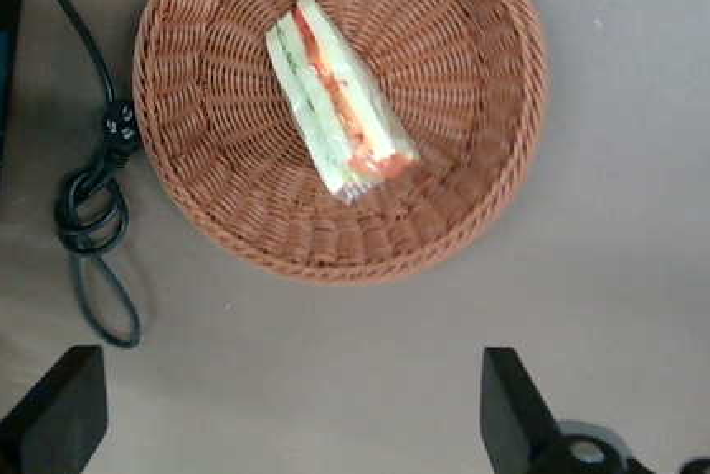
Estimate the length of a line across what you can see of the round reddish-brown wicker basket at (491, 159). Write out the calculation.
Physical span ≈ 29.2 cm
Edge pixels: (132, 80), (547, 80)
Span in pixels = 547 - 132 = 415 px
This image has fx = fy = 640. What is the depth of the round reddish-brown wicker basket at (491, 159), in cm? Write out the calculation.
Depth = focal length × physical span / span in pixels = 640 × 29.2 / 415 = 45.0 cm
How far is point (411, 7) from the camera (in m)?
0.472
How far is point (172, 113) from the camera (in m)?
0.484
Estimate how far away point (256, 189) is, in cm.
51.9
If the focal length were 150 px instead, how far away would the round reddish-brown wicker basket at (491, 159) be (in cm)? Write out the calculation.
Depth = focal length × physical span / span in pixels = 150 × 29.2 / 415 = 10.6 cm
